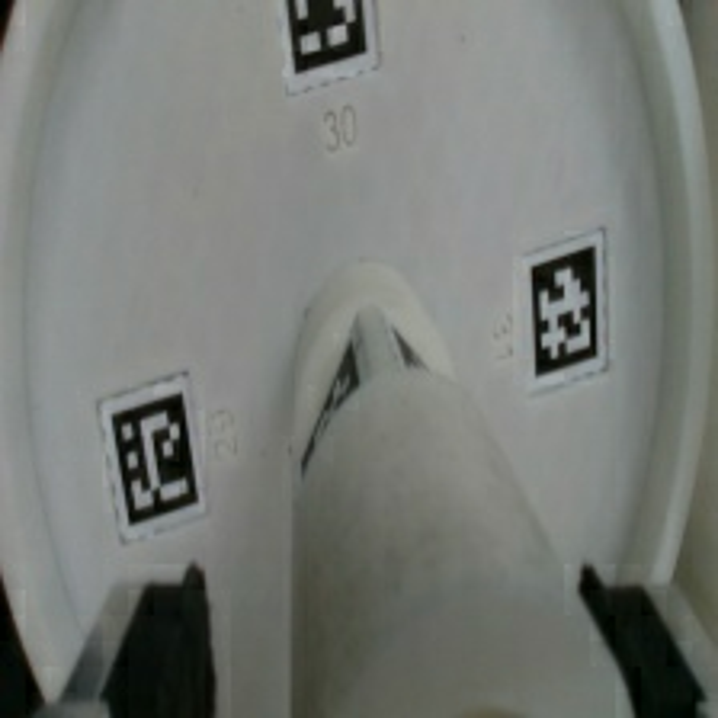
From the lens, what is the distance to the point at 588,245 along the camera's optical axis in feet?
0.512

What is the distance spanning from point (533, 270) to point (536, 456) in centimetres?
3.4

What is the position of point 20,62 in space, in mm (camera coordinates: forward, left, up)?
(123, 83, 40)

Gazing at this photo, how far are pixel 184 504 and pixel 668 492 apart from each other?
153 mm

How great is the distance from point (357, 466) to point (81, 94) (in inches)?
3.96

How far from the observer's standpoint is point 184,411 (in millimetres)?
149

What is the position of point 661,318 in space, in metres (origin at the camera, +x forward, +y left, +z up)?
(0.162, -0.095, 0.006)

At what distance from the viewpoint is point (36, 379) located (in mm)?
143

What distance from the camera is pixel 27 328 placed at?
0.459 ft

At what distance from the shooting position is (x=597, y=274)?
0.517ft

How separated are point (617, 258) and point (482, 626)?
12.1 cm

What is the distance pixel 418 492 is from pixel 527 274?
0.094 m

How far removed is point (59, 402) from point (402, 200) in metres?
0.103

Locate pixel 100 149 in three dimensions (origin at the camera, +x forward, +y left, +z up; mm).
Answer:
(137, 71, 31)

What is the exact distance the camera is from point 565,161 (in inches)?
5.97

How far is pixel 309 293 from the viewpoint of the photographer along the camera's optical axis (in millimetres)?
149

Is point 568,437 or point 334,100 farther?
point 568,437

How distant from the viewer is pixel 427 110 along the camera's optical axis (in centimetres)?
14.5

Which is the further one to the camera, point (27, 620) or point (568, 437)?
point (568, 437)

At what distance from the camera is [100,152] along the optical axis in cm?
13.7
